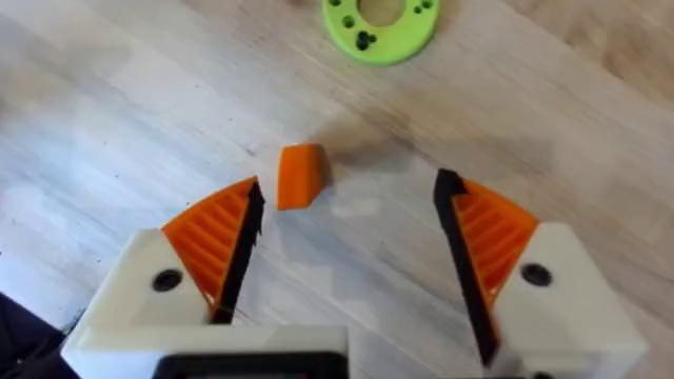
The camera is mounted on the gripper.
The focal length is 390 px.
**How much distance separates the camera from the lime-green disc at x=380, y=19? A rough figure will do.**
Maybe 32 cm.

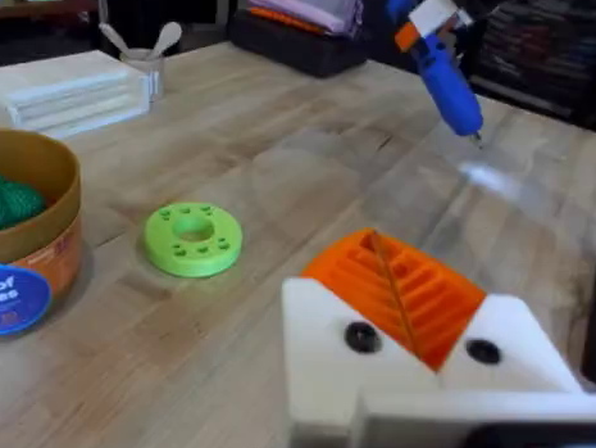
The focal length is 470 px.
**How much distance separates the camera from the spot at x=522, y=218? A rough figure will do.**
Maybe 56 cm.

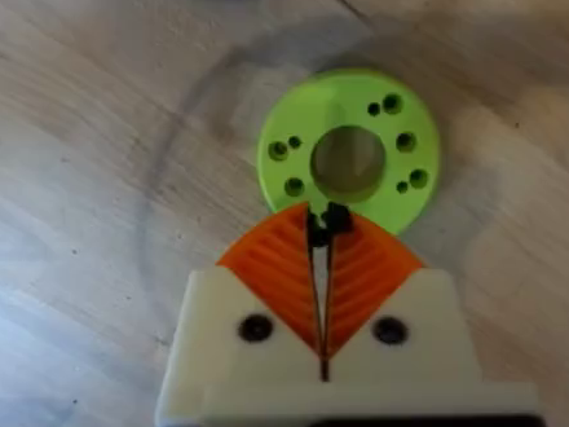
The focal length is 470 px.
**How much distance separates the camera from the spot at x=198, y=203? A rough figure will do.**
Maybe 26 cm.

